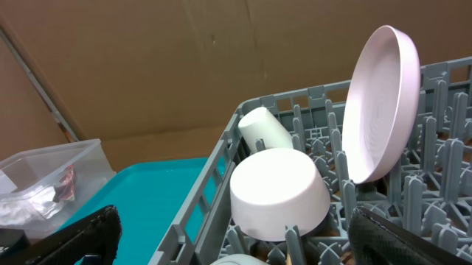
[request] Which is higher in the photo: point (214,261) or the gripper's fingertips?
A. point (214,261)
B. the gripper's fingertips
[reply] B
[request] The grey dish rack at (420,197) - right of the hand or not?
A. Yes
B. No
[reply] A
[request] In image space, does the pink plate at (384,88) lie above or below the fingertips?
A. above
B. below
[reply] A
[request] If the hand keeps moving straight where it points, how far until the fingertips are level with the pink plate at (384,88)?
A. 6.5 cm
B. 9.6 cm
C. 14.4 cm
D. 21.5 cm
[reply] D
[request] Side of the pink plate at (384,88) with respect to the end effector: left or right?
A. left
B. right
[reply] B
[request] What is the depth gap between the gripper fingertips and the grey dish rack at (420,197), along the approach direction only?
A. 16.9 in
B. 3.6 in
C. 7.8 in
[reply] B
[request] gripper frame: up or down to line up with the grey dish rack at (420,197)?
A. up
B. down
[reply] B
